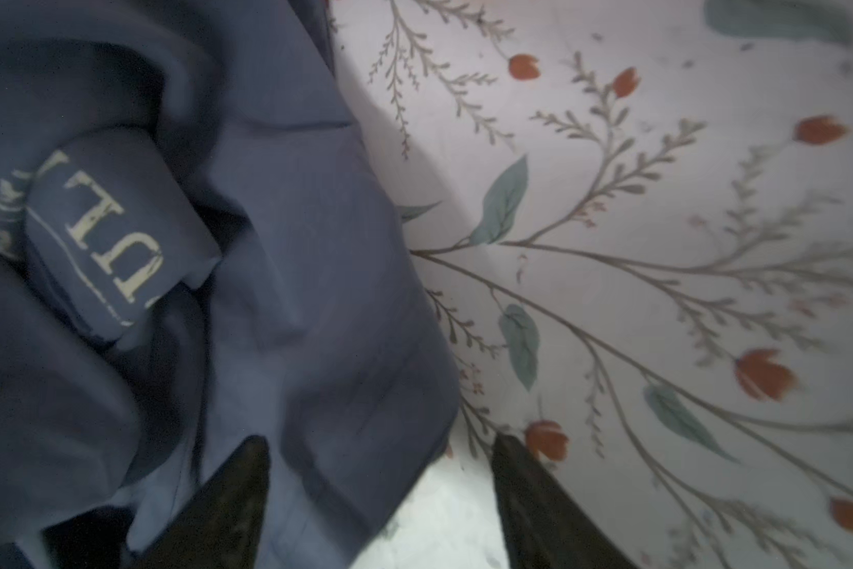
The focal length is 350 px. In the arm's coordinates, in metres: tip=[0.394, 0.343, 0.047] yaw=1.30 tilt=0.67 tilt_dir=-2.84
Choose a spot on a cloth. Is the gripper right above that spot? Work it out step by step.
Cloth: at (153, 216)
Where the gripper would land: (406, 424)
Error right in the image ≈ -0.063 m
Error up in the image ≈ 0.063 m
Image right, in the arm's axes = (cos(yaw), sin(yaw)) = (cos(1.30), sin(1.30)) = (0.267, 0.964)
Image up, in the arm's axes = (-sin(yaw), cos(yaw)) = (-0.964, 0.267)
Move = error right × image right + error up × image up = -0.063 × (0.267, 0.964) + 0.063 × (-0.964, 0.267) = (-0.078, -0.044) m
New position = tip + move = (0.394, 0.343) + (-0.078, -0.044) = (0.316, 0.299) m
Distance to move = √((-0.078)² + (-0.044)²) = 0.090 m
Lined up (within 0.02 m)? 0.090 ≥ 0.02, so no
